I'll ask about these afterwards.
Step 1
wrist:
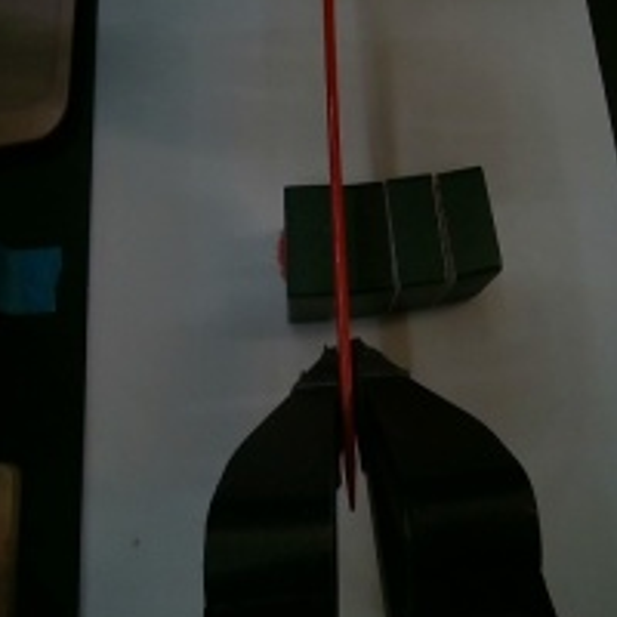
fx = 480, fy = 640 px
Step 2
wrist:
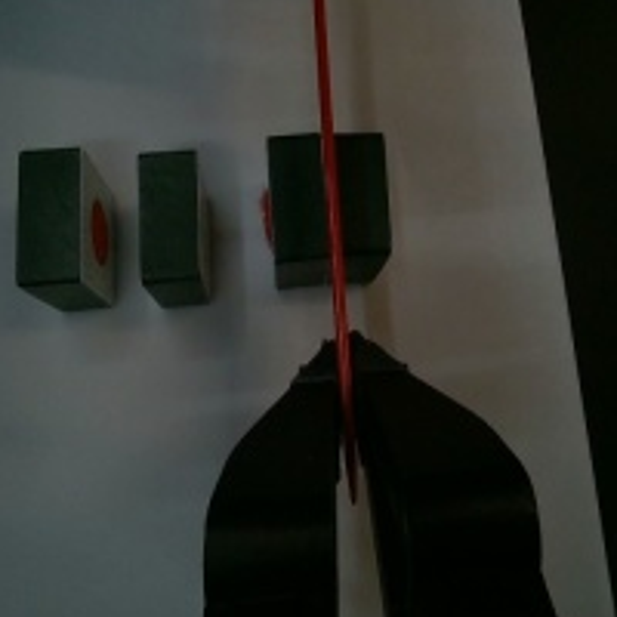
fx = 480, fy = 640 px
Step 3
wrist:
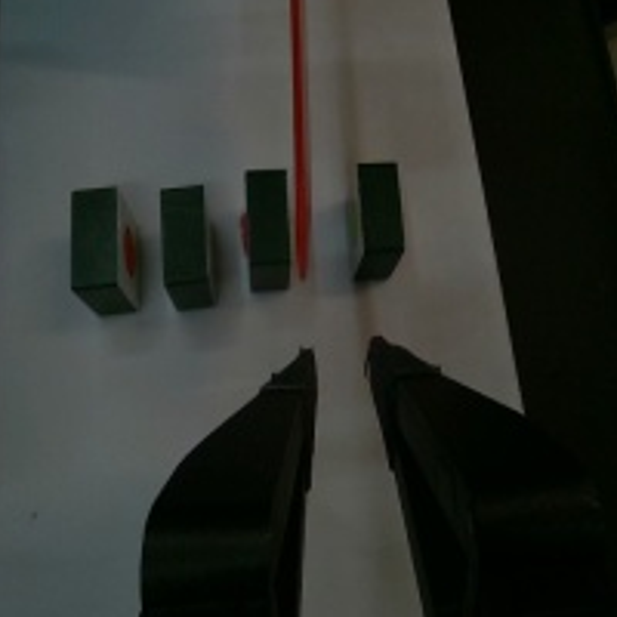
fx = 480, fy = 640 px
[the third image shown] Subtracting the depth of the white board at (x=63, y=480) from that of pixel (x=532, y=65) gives 6 cm.
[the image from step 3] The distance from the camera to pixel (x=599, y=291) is 25 cm.
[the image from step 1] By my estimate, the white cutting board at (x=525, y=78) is 24 cm from the camera.
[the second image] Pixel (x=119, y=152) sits 19 cm from the camera.
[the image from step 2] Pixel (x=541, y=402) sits 19 cm from the camera.
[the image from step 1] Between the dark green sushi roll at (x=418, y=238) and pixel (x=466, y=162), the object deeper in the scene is pixel (x=466, y=162).
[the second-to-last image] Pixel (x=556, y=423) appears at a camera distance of 19 cm.
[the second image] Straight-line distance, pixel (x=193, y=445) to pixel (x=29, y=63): 13 cm.
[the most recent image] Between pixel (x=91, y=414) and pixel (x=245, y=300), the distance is 8 cm.
